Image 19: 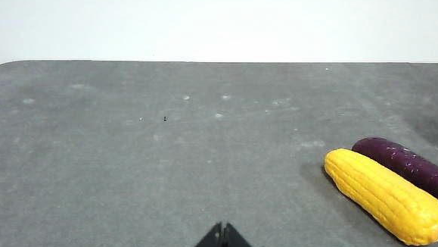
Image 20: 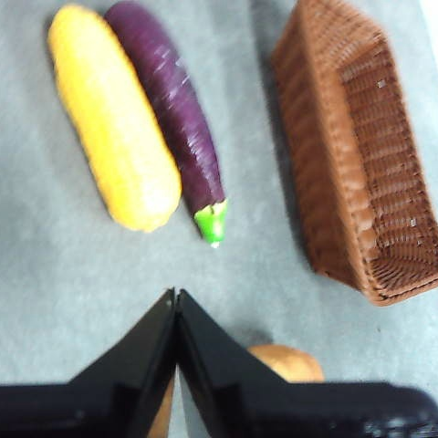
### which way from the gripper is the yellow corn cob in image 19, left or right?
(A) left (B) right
(B)

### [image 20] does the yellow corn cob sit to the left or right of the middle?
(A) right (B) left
(B)

